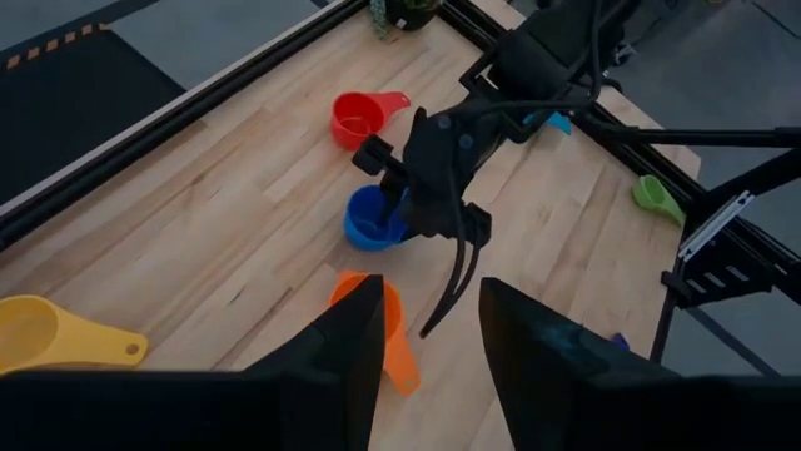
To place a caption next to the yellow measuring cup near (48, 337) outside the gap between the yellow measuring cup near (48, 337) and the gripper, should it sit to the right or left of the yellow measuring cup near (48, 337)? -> left
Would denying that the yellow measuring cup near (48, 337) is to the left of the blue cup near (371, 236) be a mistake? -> yes
